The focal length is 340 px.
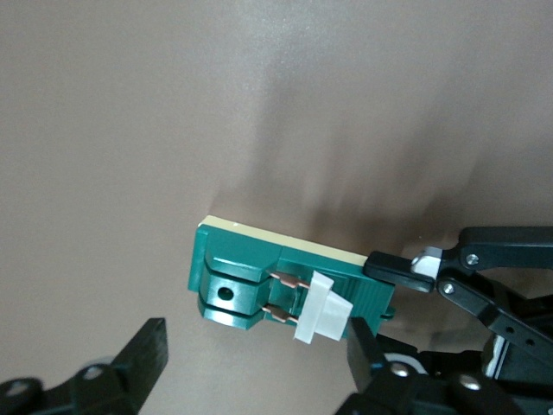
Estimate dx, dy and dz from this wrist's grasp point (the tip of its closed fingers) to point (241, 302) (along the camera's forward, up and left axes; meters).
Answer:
(0.015, 0.010, 0.009)

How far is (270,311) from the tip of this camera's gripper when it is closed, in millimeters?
27

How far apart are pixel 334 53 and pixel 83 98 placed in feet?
0.510

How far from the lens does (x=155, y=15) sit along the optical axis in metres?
0.187

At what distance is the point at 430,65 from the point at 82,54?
7.88 inches

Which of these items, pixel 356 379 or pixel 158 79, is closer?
pixel 356 379

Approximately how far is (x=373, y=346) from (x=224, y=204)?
0.414ft

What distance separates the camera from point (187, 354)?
255 mm

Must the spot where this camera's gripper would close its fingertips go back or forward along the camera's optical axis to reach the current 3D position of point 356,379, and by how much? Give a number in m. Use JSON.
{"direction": "back", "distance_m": 0.030}

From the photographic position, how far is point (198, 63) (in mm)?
190

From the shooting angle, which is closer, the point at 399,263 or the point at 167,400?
the point at 399,263

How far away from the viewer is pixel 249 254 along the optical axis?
182 mm

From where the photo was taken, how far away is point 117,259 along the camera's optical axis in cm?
23.8

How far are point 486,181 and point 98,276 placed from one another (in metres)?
0.265

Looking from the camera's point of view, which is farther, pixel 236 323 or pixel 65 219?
pixel 65 219

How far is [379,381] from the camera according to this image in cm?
10.1

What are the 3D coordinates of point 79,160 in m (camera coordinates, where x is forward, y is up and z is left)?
(0.220, 0.032, 0.132)

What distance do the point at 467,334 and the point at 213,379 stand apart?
186 mm

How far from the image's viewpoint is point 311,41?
0.179 metres

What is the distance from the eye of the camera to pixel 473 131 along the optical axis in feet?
0.591

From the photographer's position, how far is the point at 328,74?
18.2cm

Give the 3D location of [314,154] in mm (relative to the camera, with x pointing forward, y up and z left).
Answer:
(196, 32, -21)

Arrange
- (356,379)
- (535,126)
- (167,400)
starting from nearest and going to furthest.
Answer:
1. (356,379)
2. (535,126)
3. (167,400)

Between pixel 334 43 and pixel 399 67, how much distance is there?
0.120 ft

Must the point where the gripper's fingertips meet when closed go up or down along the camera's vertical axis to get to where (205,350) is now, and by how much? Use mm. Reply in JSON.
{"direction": "down", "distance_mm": 47}

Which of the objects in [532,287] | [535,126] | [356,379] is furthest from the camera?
[532,287]

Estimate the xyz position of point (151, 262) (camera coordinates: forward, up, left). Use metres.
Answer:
(0.234, -0.038, 0.089)
